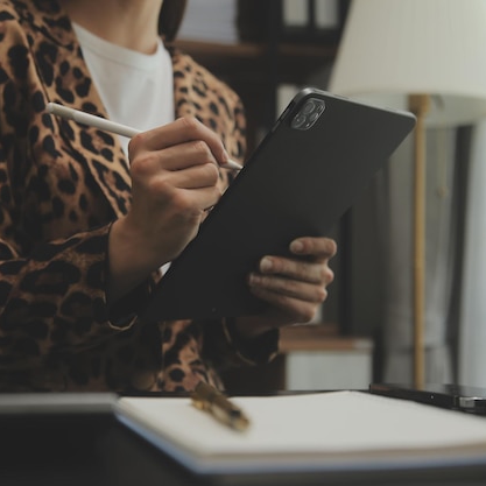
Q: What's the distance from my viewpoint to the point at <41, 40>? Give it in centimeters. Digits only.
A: 113.7
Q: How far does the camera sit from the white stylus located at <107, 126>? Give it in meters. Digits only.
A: 0.951
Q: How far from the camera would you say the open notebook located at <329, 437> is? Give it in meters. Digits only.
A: 0.625
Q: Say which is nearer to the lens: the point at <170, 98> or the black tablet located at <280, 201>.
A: black tablet located at <280, 201>
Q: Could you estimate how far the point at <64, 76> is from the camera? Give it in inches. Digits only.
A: 44.8
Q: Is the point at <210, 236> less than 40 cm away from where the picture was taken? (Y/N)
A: N
